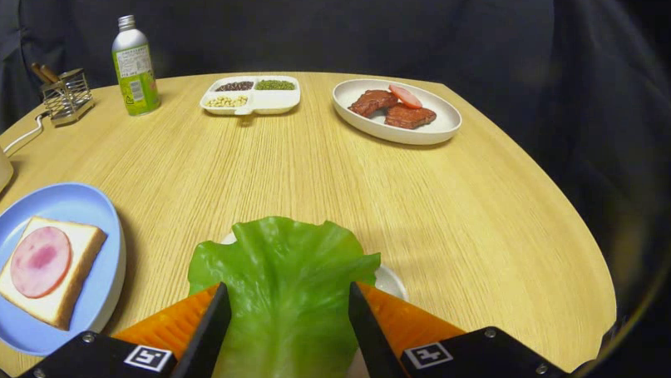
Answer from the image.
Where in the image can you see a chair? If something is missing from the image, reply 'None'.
None
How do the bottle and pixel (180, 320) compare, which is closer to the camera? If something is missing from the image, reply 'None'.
pixel (180, 320)
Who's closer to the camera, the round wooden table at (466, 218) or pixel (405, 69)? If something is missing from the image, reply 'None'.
round wooden table at (466, 218)
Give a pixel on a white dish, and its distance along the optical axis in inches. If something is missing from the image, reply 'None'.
(269, 101), 15.6 in
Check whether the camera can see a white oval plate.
yes
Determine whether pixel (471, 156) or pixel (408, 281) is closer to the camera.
pixel (408, 281)
